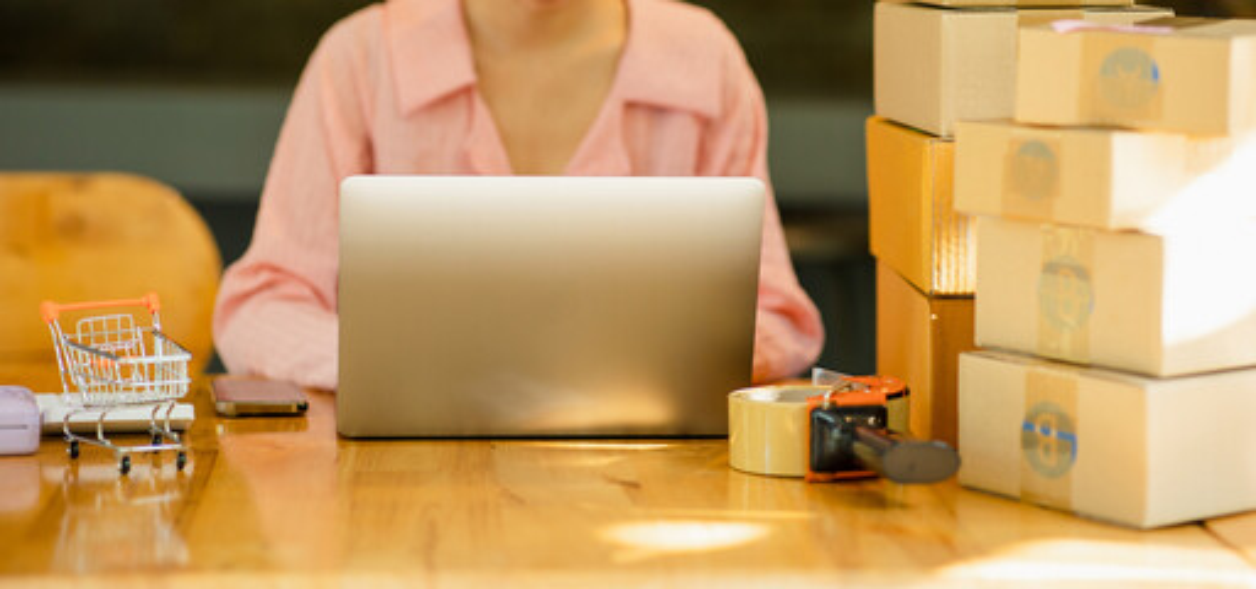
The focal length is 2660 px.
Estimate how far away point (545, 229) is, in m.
1.92
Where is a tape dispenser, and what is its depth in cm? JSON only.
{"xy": [832, 433], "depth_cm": 185.4}
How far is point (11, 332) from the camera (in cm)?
261.7
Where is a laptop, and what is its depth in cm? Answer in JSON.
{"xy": [543, 305], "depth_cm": 194.1}
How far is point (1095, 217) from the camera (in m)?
1.74
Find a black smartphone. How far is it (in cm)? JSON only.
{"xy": [256, 396], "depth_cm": 210.5}
